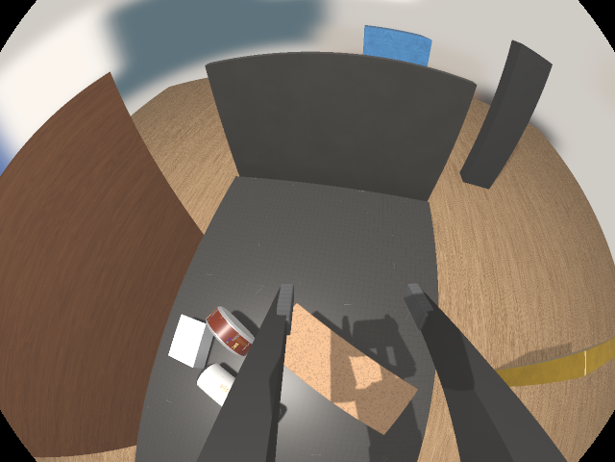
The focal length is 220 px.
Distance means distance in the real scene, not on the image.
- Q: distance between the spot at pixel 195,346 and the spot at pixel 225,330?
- 87 mm
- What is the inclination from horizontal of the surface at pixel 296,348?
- 0 deg
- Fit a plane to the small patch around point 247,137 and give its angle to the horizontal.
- 90 deg
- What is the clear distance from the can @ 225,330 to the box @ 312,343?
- 25 mm
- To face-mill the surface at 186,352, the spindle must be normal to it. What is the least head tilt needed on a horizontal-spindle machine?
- 90 deg
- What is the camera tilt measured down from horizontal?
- 56 deg
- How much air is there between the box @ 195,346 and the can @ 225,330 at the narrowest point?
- 8 mm
